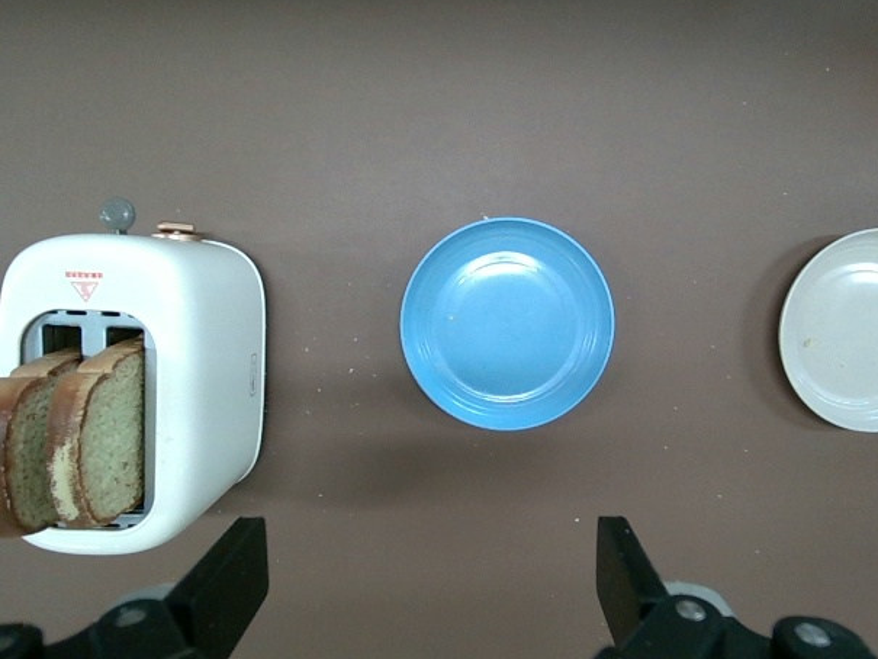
Operator: If the gripper must avoid moving toward the toaster, should it shift left or right in the camera image?
Robot: right
Operator: Answer false or true: in the wrist camera view, the gripper is to the left of the toaster.
Robot: false
